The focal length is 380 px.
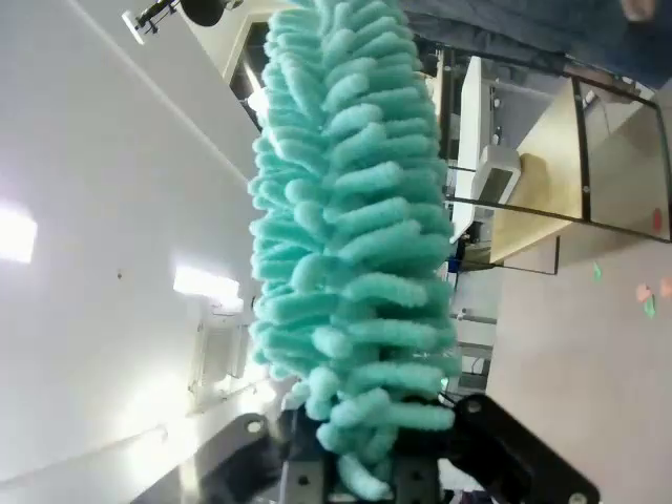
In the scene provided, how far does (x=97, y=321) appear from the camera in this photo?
5.745ft

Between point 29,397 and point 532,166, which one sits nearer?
point 532,166

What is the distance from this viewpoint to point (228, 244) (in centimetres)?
323.7

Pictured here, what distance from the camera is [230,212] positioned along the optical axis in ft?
10.543

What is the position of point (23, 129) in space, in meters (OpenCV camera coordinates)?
(-1.374, -0.568, 1.163)

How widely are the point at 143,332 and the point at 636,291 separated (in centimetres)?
244.4

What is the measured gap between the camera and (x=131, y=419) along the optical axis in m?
2.004

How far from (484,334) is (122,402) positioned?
289.9cm

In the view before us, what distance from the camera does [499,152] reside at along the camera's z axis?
61.3cm

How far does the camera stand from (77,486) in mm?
1459

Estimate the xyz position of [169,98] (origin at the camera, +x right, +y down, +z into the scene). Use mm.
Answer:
(-1098, -1057, 2149)

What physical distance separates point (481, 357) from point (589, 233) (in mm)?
2059

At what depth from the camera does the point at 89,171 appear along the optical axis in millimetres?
1619

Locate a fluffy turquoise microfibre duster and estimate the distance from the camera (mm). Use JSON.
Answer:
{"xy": [352, 221], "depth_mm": 100}

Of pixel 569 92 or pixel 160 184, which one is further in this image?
pixel 160 184

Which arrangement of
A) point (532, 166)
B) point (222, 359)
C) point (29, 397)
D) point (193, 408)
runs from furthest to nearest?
point (222, 359) > point (193, 408) > point (29, 397) > point (532, 166)

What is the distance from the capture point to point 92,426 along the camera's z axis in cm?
166.2

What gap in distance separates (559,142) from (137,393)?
2.494m
